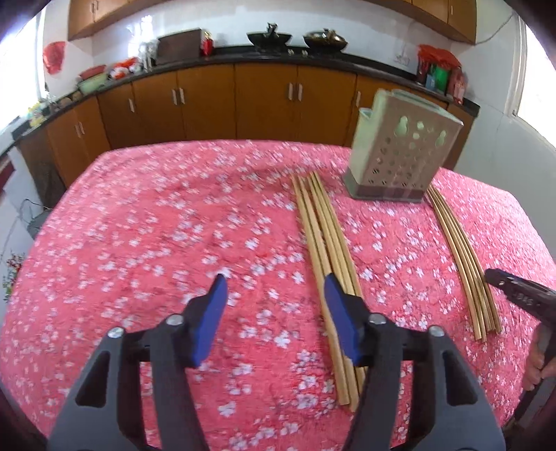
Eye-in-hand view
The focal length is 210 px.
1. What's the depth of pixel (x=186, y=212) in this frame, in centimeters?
Approx. 22.8 cm
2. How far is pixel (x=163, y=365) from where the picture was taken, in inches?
Approx. 1.9 in
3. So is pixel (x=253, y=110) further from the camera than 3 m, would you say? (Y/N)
N
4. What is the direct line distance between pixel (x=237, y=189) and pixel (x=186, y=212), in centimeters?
Approx. 7.0 cm
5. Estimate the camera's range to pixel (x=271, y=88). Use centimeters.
Approx. 112.2 cm
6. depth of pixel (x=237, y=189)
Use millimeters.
Approx. 261 mm
